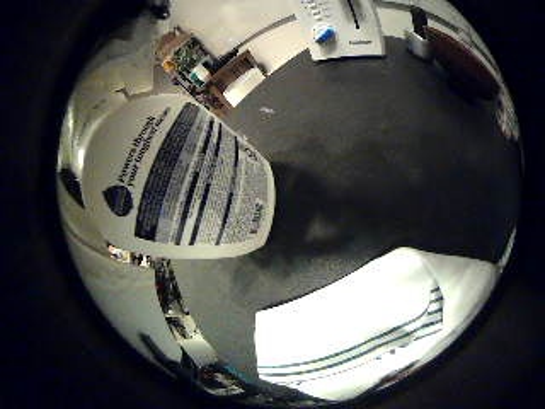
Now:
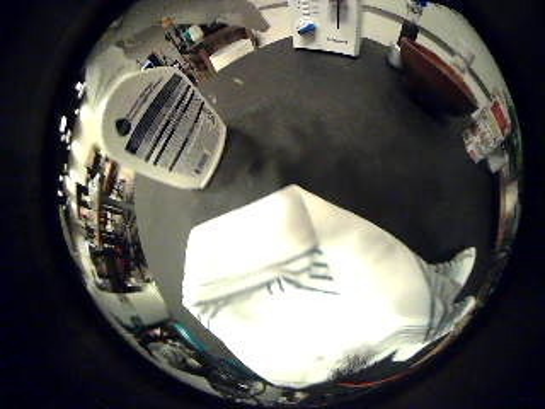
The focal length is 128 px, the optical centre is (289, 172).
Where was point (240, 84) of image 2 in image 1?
[270, 112]
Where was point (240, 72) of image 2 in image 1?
[265, 99]
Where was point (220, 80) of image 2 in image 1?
[243, 113]
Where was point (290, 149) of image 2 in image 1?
[372, 186]
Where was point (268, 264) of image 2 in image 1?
[373, 335]
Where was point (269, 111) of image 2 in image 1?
[323, 139]
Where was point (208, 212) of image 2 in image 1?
[273, 285]
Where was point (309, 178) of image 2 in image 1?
[407, 221]
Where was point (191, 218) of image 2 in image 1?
[249, 291]
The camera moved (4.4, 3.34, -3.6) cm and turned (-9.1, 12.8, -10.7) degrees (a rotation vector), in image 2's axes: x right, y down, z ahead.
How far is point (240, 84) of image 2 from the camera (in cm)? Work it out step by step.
In image 1: (270, 112)
Lens distortion: too large to triangulate
Depth by eye ≈ 21.7 cm
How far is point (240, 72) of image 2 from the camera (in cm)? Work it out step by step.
In image 1: (265, 99)
Lens distortion: too large to triangulate
Depth by eye ≈ 24.0 cm
